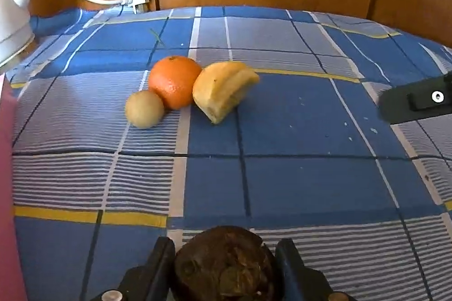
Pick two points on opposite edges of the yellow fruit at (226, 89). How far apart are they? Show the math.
Physical size ≈ 3.2 cm
Edge pixels: (204, 68), (239, 102)
Size in the image = √((239 - 204)² + (102 - 68)²) = 49 px
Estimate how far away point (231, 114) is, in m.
0.194
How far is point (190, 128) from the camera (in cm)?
18.2
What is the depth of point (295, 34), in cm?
30.7
